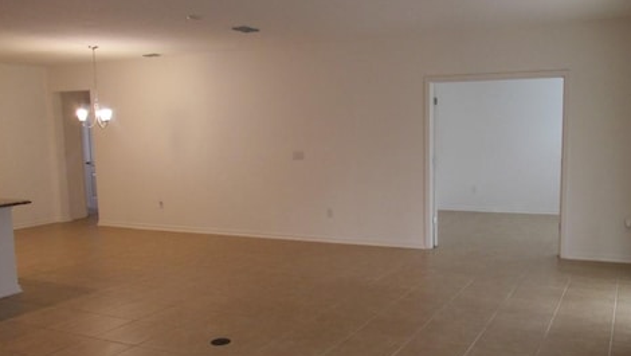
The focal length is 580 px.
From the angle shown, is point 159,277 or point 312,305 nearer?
point 312,305

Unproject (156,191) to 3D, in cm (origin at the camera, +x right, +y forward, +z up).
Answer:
(-240, 895, -21)

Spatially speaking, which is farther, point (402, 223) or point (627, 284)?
point (402, 223)

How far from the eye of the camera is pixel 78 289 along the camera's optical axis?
560 cm

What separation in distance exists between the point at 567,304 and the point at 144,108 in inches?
262

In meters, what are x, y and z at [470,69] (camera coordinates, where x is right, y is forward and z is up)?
(1.76, 6.45, 1.23)

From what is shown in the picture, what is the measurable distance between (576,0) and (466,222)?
4427 millimetres

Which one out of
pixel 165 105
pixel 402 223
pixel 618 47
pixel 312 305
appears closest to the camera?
pixel 312 305

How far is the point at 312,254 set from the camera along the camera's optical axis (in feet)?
22.3

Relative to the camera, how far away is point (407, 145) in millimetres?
6910

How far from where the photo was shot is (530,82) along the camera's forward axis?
9244mm

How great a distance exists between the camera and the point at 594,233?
601 cm

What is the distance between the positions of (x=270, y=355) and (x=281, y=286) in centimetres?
168

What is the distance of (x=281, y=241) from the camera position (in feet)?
25.4

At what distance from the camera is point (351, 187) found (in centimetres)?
733

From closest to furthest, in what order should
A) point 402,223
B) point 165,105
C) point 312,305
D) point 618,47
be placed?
point 312,305
point 618,47
point 402,223
point 165,105

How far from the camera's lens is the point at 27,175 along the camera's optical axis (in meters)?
9.66

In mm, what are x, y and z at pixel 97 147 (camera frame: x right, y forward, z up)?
(-3456, 9469, 485)

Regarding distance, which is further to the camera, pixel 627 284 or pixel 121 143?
pixel 121 143

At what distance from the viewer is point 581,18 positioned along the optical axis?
572 centimetres

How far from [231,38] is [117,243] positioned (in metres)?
3.19

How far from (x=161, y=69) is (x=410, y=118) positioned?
3884mm

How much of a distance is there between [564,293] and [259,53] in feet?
16.1
